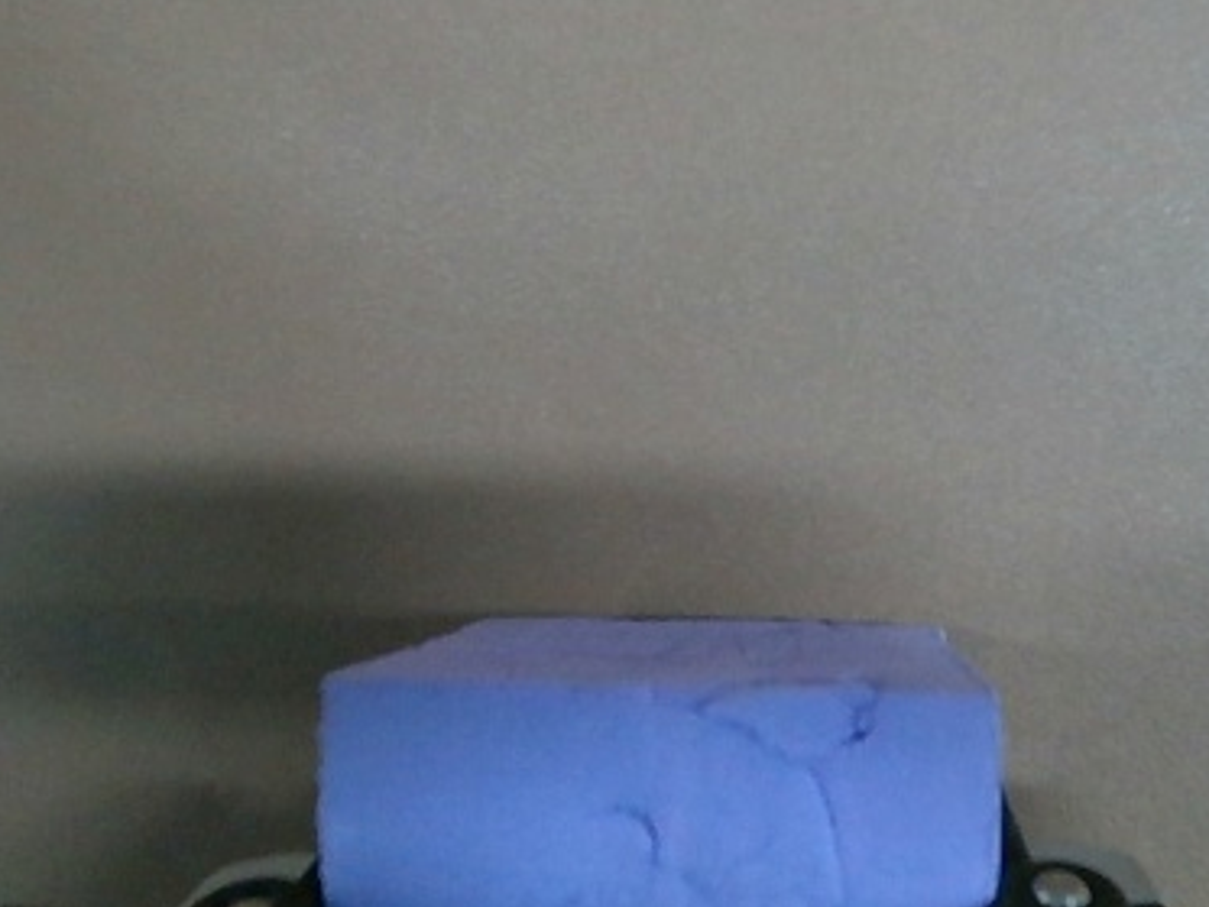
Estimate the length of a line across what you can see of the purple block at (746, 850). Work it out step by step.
True size ≈ 5.7 cm
Endpoints: (322, 850), (996, 850)
Apparent size = 996 - 322 = 674 px
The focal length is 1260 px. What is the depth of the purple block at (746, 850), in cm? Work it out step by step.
Depth = focal length × true size / apparent size = 1260 × 5.7 / 674 = 10.7 cm
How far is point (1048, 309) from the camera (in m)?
0.176
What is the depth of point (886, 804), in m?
0.104
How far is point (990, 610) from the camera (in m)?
0.173
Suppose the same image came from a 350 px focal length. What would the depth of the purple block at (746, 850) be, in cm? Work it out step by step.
Depth = focal length × true size / apparent size = 350 × 5.7 / 674 = 3.0 cm
